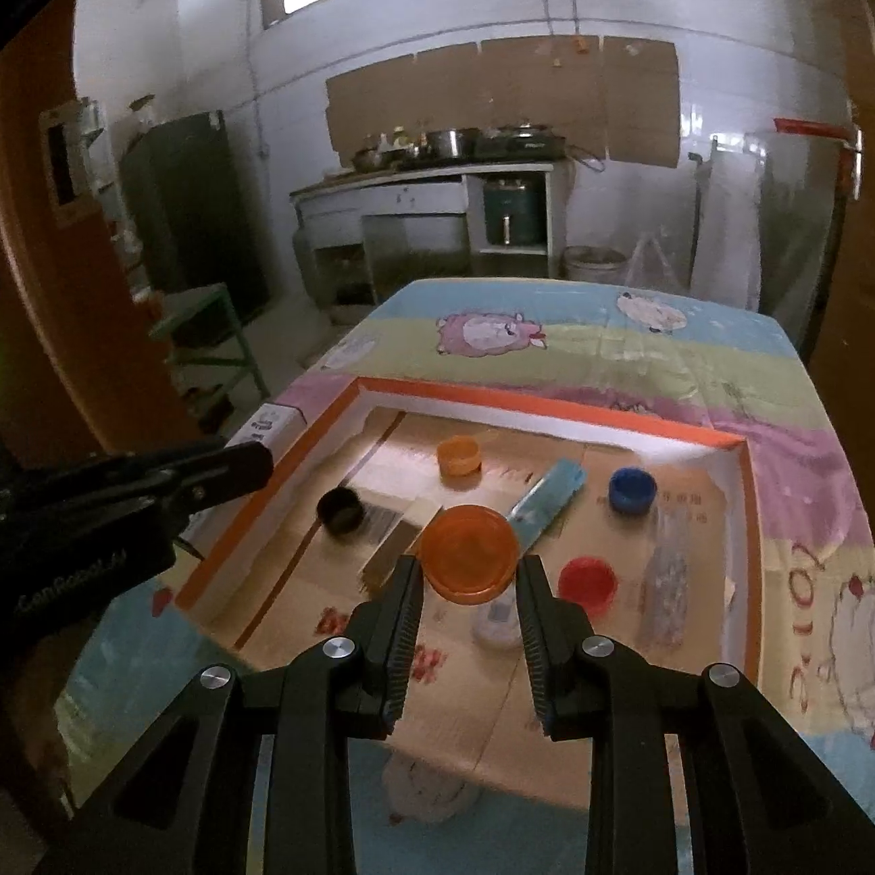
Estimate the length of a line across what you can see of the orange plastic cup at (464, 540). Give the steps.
Actual size ≈ 3.1 cm
Edge pixels: (453, 507), (485, 602)
Size in pixels = √((485 - 453)² + (602 - 507)²) = 100 px
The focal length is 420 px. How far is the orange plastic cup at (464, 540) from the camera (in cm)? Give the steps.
Depth = focal length × actual size / size in pixels = 420 × 3.1 / 100 = 13.0 cm
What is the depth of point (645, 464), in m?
0.267
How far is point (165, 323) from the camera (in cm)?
106.8
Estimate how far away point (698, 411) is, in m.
0.309
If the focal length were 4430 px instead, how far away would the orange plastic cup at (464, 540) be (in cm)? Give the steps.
Depth = focal length × actual size / size in pixels = 4430 × 3.1 / 100 = 137.3 cm
